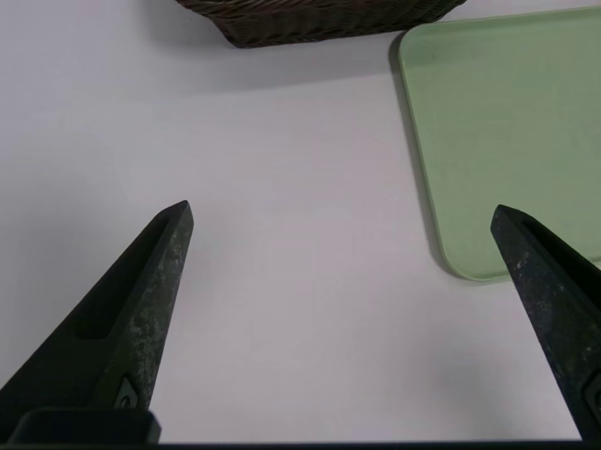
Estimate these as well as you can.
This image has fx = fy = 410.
range to the point at 36,88 ... 41 cm
camera-to-point at 298,180 distance ... 38 cm
the point at 361,71 distance from the point at 298,180 ... 14 cm
range to the point at 513,414 ... 33 cm
